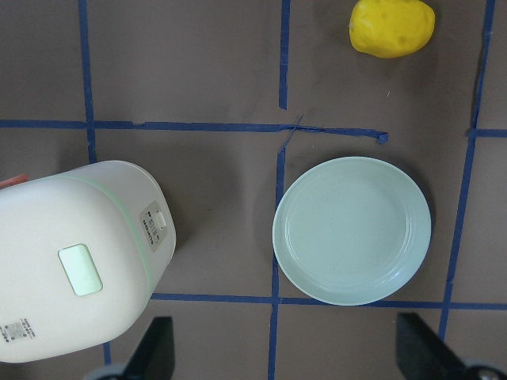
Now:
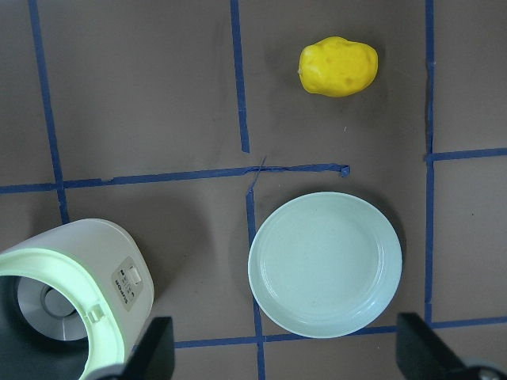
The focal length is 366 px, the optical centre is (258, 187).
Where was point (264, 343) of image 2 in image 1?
[279, 305]
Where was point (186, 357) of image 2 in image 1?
[201, 311]
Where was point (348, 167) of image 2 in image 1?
[386, 134]
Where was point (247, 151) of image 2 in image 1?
[284, 108]
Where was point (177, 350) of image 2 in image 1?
[191, 302]
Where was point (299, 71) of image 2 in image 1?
[350, 26]
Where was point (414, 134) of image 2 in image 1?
[460, 106]
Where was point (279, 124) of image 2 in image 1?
[320, 82]
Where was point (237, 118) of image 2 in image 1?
[277, 71]
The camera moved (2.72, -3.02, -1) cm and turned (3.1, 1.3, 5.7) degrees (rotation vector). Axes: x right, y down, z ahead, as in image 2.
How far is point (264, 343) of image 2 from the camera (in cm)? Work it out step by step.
Match in image 1: (279, 305)
Lens distortion: small
Without the rotation = (279, 305) rotated by (-3.1, -1.3, -5.7) degrees = (284, 325)
Shift in x = 284 - 264 = 20 px
Pixels from centre = 284 - 258 = 26 px
Depth = (focal length * move right - pixels from centre * move ahead) / shift = (366 * 2.72 - 26 * (-1)) / 20 = (995.52 - (-26)) / 20 = 1021.52 / 20 = 51.1 cm
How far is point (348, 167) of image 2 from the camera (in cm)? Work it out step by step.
Match in image 1: (386, 134)
Lens distortion: small
Without the rotation = (386, 134) rotated by (-3.1, -1.3, -5.7) degrees = (371, 143)
Shift in y = 143 - 167 = -24 px
Pixels from centre = 143 - 187 = -44 px
Depth = (focal length * move down - pixels from centre * move ahead) / shift = (366 * (-3.02) - (-44) * (-1)) / (-24) = (-1105.32 - 44) / (-24) = -1149.32 / (-24) = 47.9 cm
